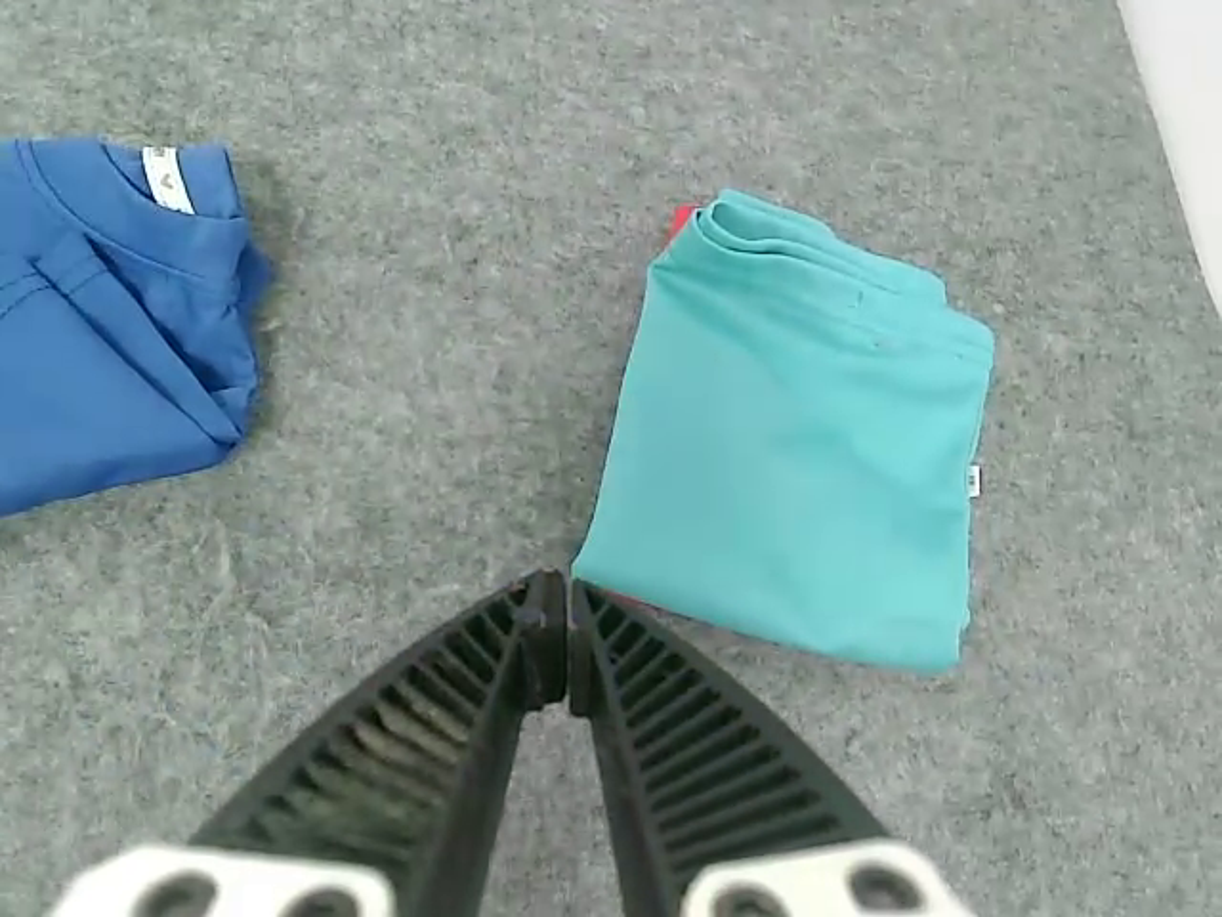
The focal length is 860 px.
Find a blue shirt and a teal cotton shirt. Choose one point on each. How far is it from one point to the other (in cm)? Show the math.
Blue shirt: pixel (128, 295), depth ≈ 28.5 cm
Teal cotton shirt: pixel (783, 495), depth ≈ 31.7 cm
Offset across the image ≈ 23.2 cm
Depth offset = 31.7 - 28.5 = 3.2 cm
Total distance = sqrt(offset across the image^2 + depth offset^2) = sqrt(23.2^2 + 3.2^2) = 23.4 cm
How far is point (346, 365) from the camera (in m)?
0.322
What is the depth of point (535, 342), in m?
0.344
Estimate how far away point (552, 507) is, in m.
0.328
